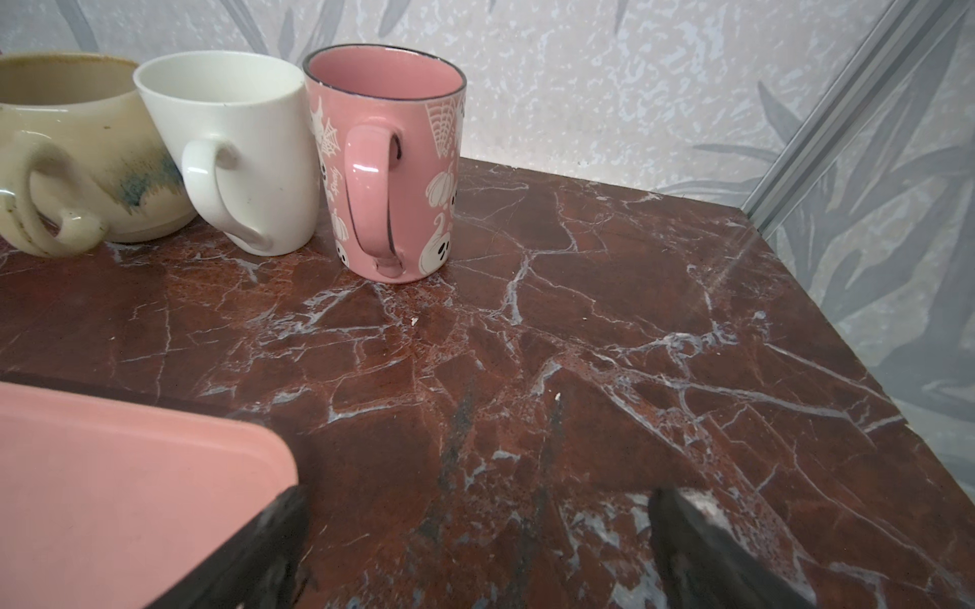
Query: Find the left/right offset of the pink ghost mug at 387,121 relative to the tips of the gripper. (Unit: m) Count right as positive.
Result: -0.044
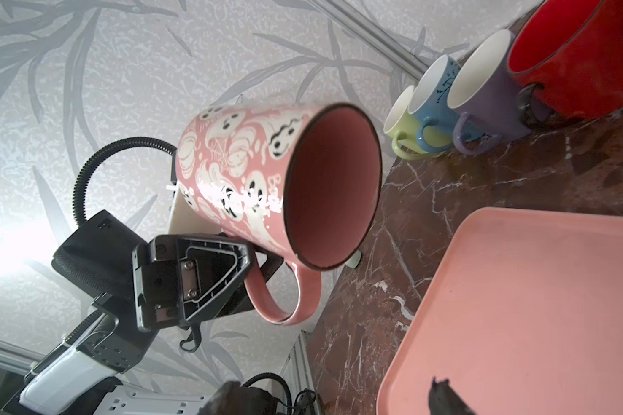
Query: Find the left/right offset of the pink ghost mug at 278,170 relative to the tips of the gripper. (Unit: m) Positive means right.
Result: -0.026
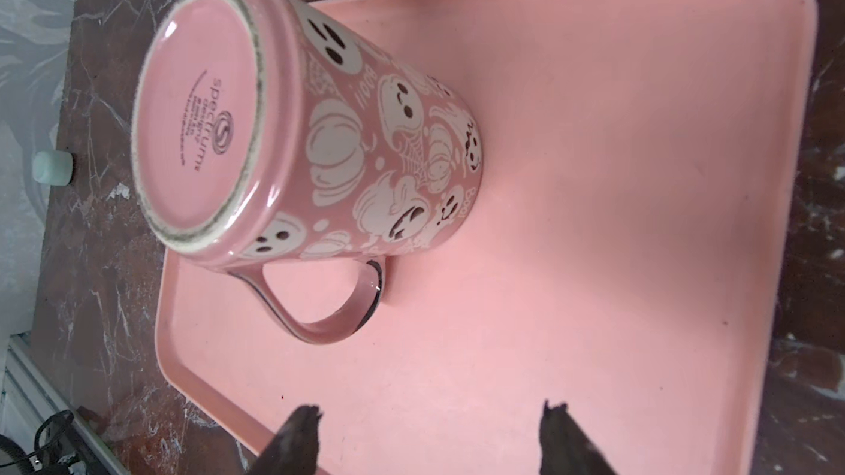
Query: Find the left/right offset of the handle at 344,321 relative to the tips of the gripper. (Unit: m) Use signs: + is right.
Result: -0.042
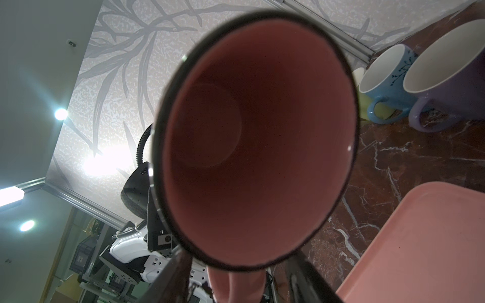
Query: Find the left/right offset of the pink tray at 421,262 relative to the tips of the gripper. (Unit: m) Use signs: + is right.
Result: +0.230
